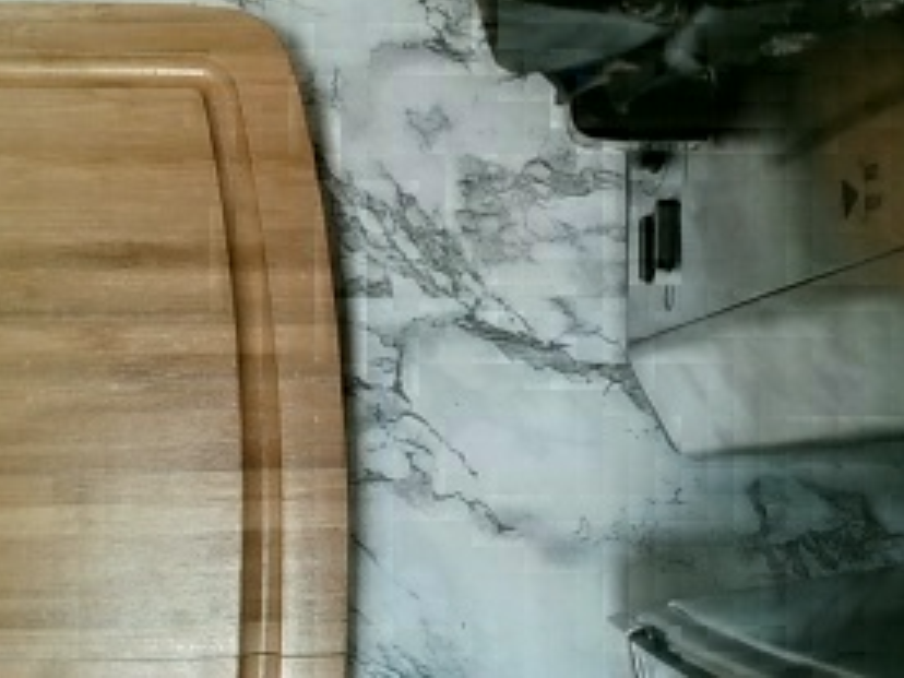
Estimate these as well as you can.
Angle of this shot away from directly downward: 6°
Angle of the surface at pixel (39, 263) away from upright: 89°
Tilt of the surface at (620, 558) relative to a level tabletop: 0°
